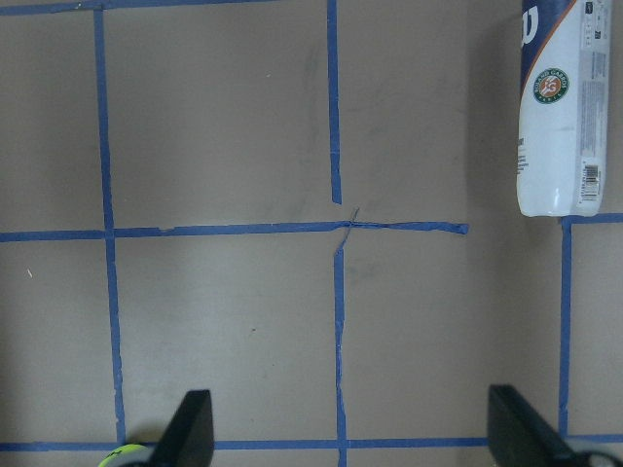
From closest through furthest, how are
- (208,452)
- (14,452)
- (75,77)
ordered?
(208,452), (75,77), (14,452)

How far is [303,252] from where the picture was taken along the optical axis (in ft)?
1.570

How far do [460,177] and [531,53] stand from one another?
129 millimetres

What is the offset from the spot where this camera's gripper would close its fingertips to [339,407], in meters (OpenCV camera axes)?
(0.016, 0.129, 0.331)

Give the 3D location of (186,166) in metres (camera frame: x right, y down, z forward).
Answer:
(-0.133, -0.072, 0.475)

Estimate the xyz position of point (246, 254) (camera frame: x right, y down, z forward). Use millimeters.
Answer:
(-70, 20, 480)

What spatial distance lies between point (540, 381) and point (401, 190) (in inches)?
10.02

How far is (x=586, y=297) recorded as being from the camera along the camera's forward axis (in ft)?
1.556

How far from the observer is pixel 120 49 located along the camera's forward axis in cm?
46.7

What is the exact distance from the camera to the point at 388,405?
490 mm

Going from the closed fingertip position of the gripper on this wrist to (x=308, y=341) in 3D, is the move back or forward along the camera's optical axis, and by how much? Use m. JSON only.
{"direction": "forward", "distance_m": 0.326}

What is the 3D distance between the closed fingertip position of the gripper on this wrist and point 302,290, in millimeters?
323

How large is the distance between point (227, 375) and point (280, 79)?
32.0 cm

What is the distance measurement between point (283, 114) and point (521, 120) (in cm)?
23.0

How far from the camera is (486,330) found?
48.0 cm

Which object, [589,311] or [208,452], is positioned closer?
[208,452]

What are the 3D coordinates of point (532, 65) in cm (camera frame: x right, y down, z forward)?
(19.8, -15.3, 40.7)

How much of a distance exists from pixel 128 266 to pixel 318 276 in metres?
0.204

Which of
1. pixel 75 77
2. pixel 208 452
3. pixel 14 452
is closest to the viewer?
pixel 208 452

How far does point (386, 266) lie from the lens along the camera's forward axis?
47.7 cm

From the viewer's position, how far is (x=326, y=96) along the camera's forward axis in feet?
1.525

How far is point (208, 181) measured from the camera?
0.475 m

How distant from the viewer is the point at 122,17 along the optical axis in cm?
46.4

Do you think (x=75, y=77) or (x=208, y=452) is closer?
(x=208, y=452)

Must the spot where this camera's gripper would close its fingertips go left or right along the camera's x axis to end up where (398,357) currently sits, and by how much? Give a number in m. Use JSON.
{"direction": "right", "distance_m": 0.080}

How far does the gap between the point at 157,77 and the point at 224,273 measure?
0.216 metres

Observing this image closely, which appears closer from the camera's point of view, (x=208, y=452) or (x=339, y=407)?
(x=208, y=452)
